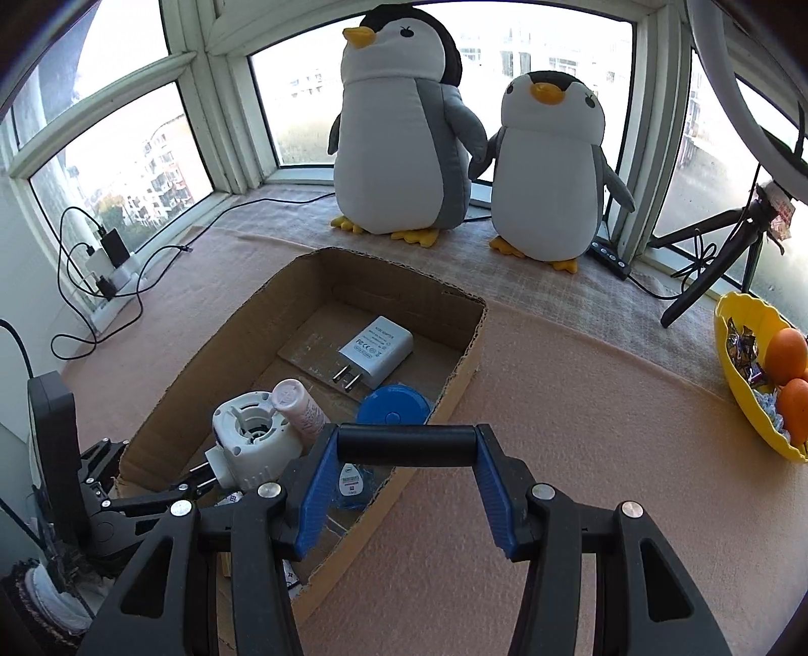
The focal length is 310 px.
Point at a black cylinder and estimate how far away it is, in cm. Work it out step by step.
Location: (406, 444)
Edge pixels: (406, 425), (406, 467)
Span in pixels = 467 - 425 = 42 px
Real span ≈ 1.6 cm
Depth = focal length · real span / span in pixels = 310 · 1.6 / 42 = 11.8 cm
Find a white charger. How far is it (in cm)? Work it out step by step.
Location: (376, 350)
Edge pixels: (353, 338), (389, 373)
Span in pixels = √((389 - 353)² + (373 - 338)²) = 50 px
Real span ≈ 3.7 cm
Depth = focal length · real span / span in pixels = 310 · 3.7 / 50 = 22.9 cm
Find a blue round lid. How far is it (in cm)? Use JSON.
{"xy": [391, 409], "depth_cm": 20.3}
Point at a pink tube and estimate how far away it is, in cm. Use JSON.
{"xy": [298, 406], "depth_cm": 15.4}
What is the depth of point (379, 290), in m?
0.258
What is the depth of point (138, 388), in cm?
26.4
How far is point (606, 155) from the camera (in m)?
0.267
